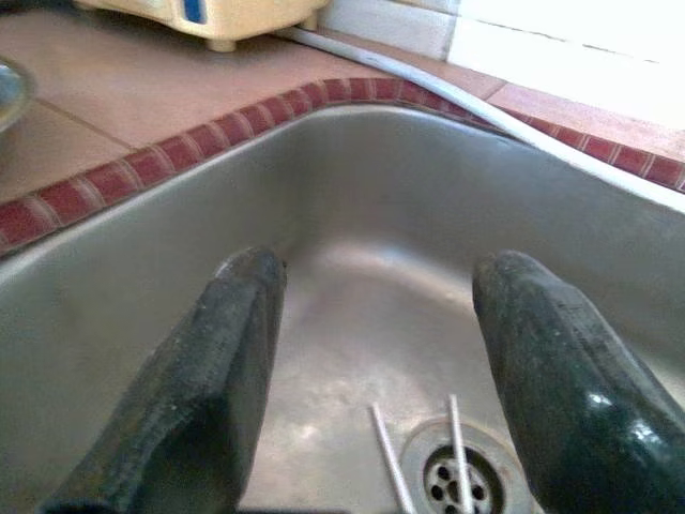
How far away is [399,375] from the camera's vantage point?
12.03 inches

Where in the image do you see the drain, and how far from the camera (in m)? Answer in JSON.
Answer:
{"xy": [453, 486], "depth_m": 0.255}

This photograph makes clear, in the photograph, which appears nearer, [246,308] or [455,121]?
[246,308]

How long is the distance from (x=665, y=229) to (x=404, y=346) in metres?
0.181

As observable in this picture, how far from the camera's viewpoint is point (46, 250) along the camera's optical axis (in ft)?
0.557

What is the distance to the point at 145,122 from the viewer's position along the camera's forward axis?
22.9 cm

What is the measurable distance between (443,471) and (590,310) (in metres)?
0.233

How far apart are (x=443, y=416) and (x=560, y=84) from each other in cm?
26.0

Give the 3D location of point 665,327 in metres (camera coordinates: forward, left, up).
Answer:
(0.274, -0.211, -0.050)

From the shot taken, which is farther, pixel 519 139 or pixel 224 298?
pixel 519 139

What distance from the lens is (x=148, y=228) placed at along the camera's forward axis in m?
0.208

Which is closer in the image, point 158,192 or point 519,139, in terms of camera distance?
point 158,192

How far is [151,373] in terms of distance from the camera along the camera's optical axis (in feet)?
0.193

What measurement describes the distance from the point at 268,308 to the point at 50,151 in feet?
0.584

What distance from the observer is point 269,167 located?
0.880 ft

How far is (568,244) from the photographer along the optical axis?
0.923ft

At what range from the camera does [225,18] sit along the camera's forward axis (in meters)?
0.274

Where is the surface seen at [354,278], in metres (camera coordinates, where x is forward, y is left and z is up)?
(0.355, -0.012, -0.024)
